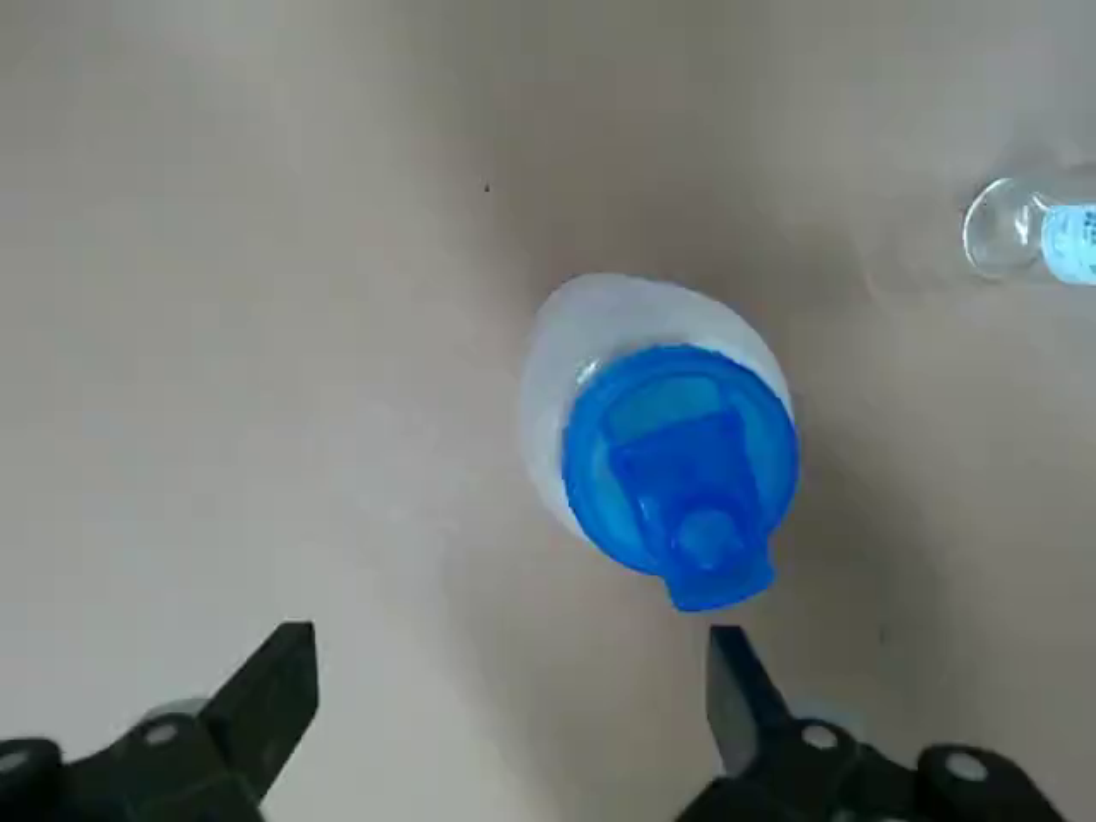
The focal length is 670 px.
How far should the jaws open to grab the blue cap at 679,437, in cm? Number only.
6.1
